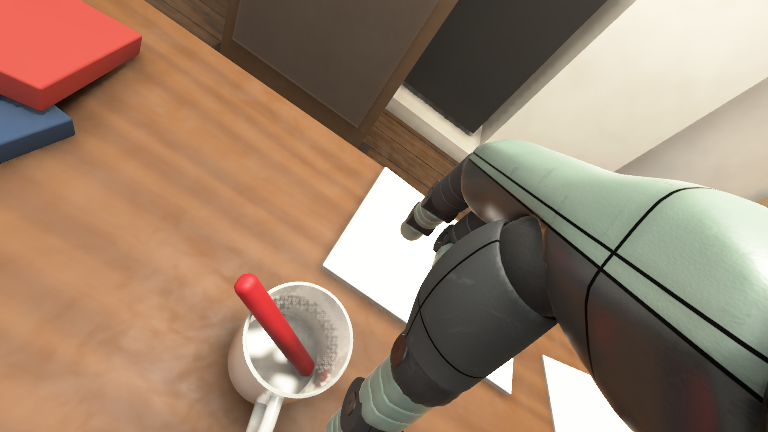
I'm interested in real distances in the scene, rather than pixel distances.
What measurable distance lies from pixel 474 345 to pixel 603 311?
0.04 metres

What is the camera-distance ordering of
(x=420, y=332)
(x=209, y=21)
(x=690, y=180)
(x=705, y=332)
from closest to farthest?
(x=705, y=332)
(x=420, y=332)
(x=209, y=21)
(x=690, y=180)

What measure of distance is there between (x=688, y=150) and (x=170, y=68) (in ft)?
7.67

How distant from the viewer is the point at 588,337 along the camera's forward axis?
0.223ft

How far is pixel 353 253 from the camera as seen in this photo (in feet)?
1.46

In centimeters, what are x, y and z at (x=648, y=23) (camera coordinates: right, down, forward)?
(95.7, -69.7, 118.7)

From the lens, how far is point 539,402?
0.49 m

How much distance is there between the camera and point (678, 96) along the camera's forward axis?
1.31 meters

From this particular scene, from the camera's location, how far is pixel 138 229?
1.105 ft

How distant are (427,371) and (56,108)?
444 millimetres

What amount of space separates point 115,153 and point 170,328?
8.24 inches

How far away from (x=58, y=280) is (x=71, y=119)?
0.551 ft

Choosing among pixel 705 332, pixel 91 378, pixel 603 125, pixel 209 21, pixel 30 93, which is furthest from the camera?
pixel 603 125

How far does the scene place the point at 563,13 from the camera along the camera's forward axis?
1.25 metres

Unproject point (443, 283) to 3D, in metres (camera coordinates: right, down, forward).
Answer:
(0.018, 0.020, 0.098)

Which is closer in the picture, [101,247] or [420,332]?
[420,332]

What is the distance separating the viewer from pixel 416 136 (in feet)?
5.17

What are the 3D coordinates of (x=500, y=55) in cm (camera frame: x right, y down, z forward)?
(50.0, -68.8, 140.6)

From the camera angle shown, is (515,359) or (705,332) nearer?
(705,332)

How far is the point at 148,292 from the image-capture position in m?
0.31

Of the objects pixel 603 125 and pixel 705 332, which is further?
pixel 603 125

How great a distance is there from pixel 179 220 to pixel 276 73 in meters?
0.89

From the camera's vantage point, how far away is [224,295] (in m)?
0.35
